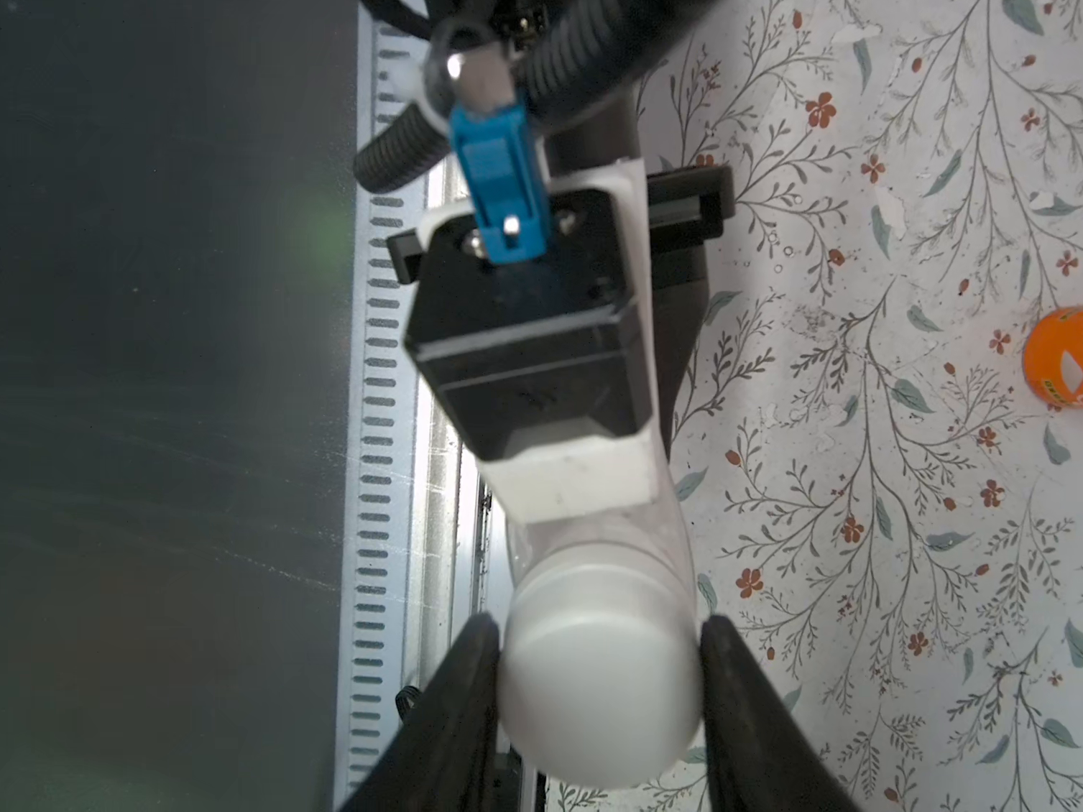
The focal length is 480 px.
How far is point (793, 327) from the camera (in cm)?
30.2
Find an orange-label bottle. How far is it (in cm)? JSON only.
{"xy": [1077, 367], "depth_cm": 27.6}
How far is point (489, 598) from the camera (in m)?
0.307
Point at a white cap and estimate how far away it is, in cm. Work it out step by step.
Position in the image: (598, 681)
Edges: (499, 666), (700, 666)
Apparent span = 700 − 499 = 201 px
True span ≈ 3.5 cm
Distance from the camera = focal length × true span ÷ apparent span = 480 × 3.5 ÷ 201 = 8.4 cm
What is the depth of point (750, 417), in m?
0.305
